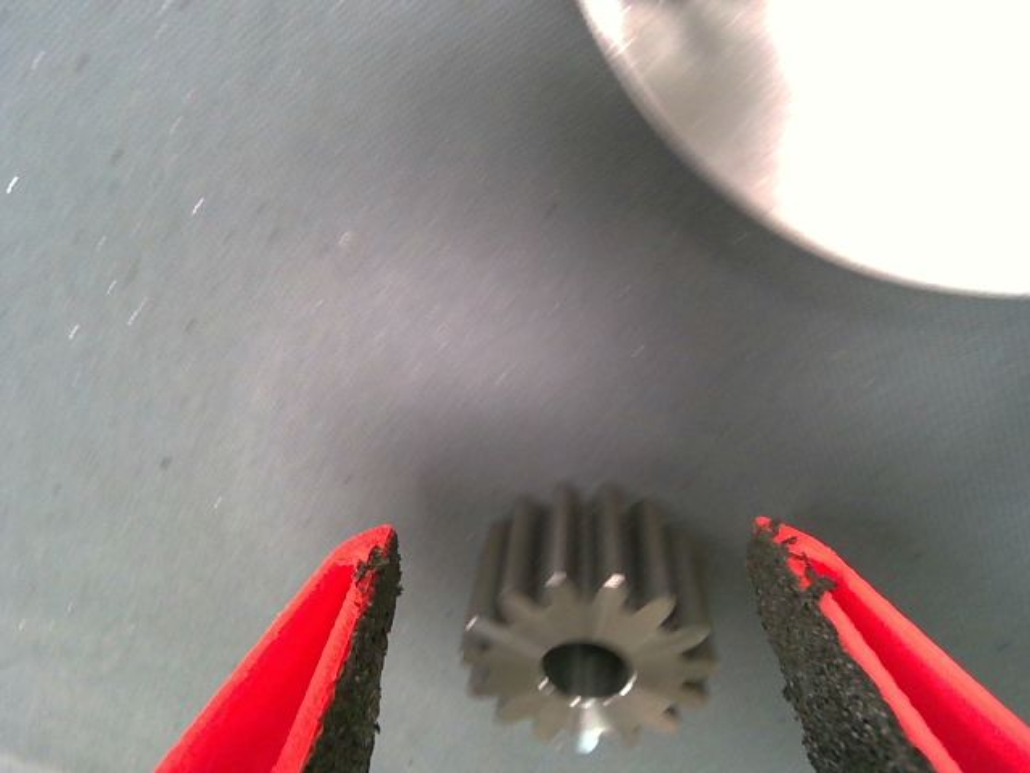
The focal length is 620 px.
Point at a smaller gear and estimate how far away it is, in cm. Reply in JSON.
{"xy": [589, 636], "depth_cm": 9.6}
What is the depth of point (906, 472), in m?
0.105
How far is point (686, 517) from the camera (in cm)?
11.4
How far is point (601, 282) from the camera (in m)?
0.095
